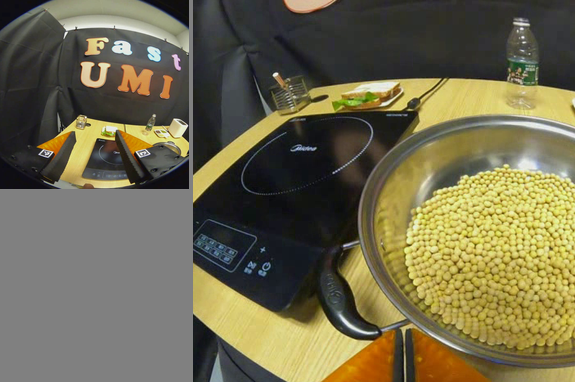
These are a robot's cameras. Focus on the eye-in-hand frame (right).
- camera-nearest of the black induction cooktop at column 286, row 190 and the sandwich at column 366, row 95: black induction cooktop
- measured depth of the point at column 219, row 276 (metres): 0.205
- farther one between the point at column 327, row 370 and the point at column 265, row 336: point at column 265, row 336
